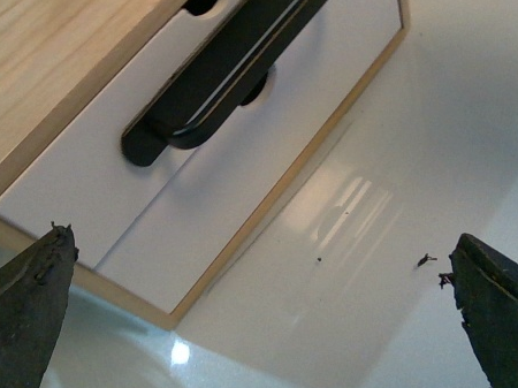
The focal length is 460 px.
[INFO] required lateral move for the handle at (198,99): Left.
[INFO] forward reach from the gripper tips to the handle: 14.5cm.
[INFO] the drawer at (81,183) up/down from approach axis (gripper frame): 6.4cm down.
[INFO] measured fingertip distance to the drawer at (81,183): 15.6cm.
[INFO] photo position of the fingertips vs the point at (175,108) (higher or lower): Lower.
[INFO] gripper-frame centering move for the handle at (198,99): 1.8cm to the left, 2.9cm down.
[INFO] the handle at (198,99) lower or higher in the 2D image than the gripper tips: Higher.
